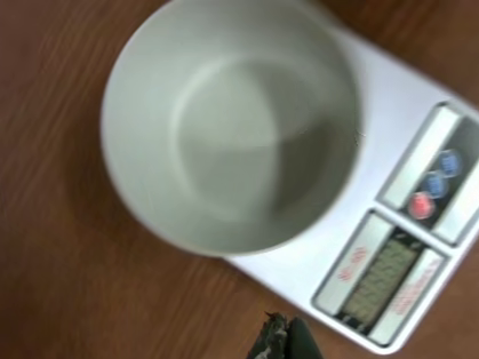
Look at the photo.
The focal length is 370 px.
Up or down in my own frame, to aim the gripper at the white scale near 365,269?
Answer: down
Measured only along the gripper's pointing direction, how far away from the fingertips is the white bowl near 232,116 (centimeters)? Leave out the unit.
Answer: 13.8
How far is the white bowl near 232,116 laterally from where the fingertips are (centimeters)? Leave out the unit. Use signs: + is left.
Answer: 3.4
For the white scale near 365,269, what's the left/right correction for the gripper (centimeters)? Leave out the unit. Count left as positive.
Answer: -4.3
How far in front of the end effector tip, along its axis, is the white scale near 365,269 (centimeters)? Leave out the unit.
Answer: 11.2
